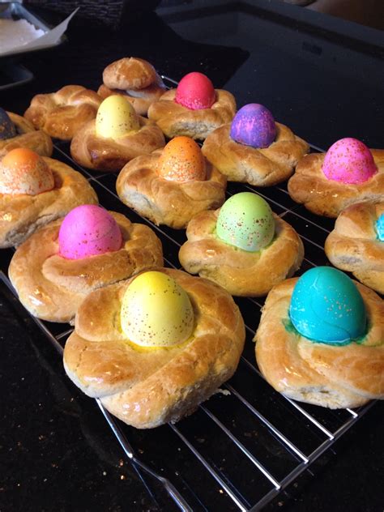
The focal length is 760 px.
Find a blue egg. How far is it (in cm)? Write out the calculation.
Location: (327, 307)
Edges: (300, 277), (356, 338)
Apparent size = sqrt((356 - 300)**2 + (338 - 277)**2) = 83 px
True size ~ 5.2 cm
Depth = focal length * true size / apparent size = 760 * 5.2 / 83 = 47.6 cm
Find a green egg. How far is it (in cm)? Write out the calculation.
Location: (245, 222)
Edges: (227, 200), (266, 245)
Apparent size = sqrt((266 - 227)**2 + (245 - 200)**2) = 60 px
True size ~ 4.4 cm
Depth = focal length * true size / apparent size = 760 * 4.4 / 60 = 55.7 cm
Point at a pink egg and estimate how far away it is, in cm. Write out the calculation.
Location: (88, 232)
Edges: (58, 239), (118, 227)
Apparent size = sqrt((118 - 58)**2 + (239 - 227)**2) = 61 px
True size ~ 4.3 cm
Depth = focal length * true size / apparent size = 760 * 4.3 / 61 = 53.6 cm
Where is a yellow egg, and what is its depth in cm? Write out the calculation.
Location: (156, 311)
Edges: (136, 277), (176, 344)
Apparent size = sqrt((176 - 136)**2 + (344 - 277)**2) = 78 px
True size ~ 4.9 cm
Depth = focal length * true size / apparent size = 760 * 4.9 / 78 = 47.7 cm
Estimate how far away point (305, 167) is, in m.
0.657
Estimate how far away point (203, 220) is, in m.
0.585
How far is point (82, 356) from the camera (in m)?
0.474
